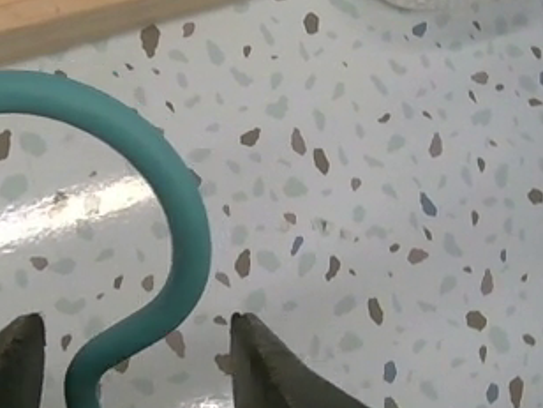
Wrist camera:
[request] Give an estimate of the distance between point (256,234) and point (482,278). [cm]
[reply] about 21.0 cm
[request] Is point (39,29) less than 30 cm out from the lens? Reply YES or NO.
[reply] NO
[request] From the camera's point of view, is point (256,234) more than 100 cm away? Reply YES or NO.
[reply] NO
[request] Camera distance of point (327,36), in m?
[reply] about 0.562 m
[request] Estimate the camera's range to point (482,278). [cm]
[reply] about 59.1 cm
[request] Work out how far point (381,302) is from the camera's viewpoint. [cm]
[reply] about 53.5 cm
